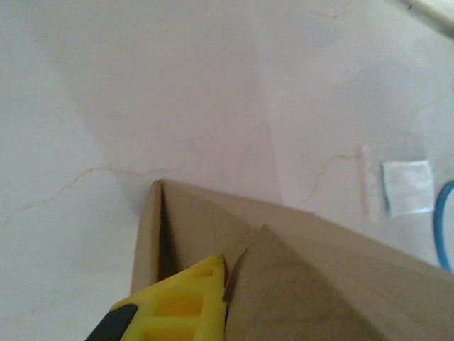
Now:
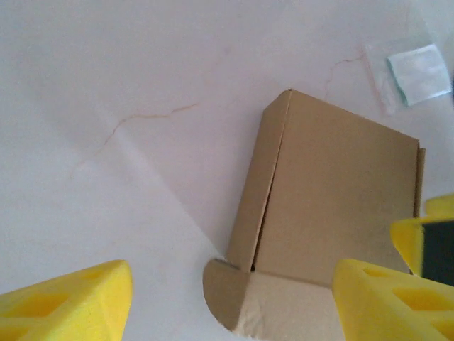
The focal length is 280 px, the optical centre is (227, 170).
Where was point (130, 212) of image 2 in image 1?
[65, 277]
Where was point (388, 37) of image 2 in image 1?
[387, 142]
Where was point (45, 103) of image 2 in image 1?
[4, 129]
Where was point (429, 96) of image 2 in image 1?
[412, 210]
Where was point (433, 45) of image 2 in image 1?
[427, 160]
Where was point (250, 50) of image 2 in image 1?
[250, 124]
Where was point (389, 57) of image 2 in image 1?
[384, 162]
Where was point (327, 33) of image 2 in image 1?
[331, 124]
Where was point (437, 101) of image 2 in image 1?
[418, 217]
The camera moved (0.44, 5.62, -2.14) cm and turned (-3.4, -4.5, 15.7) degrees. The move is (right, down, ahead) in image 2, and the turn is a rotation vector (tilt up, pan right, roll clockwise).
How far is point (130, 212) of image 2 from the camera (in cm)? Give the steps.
Match in image 1: (65, 277)
Lens distortion: small
With the camera's turn undone = (65, 277) rotated by (3.4, 4.5, -15.7) degrees = (126, 289)
Shift in y = 289 - 212 = 77 px
Pixels from centre = 289 - 170 = 119 px
Depth = (focal length * move down - pixels from centre * move ahead) / shift = (280 * 5.62 - 119 * (-2.14)) / 77 = (1573.6 - (-254.66)) / 77 = 1828.26 / 77 = 23.7 cm
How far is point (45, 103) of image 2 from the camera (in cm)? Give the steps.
Match in image 1: (4, 129)
Lens distortion: small
With the camera's turn undone = (4, 129) rotated by (3.4, 4.5, -15.7) degrees = (32, 171)
Shift in y = 171 - 103 = 68 px
Pixels from centre = 171 - 170 = 1 px
Depth = (focal length * move down - pixels from centre * move ahead) / shift = (280 * 5.62 - 1 * (-2.14)) / 68 = (1573.6 - (-2.14)) / 68 = 1575.74 / 68 = 23.2 cm
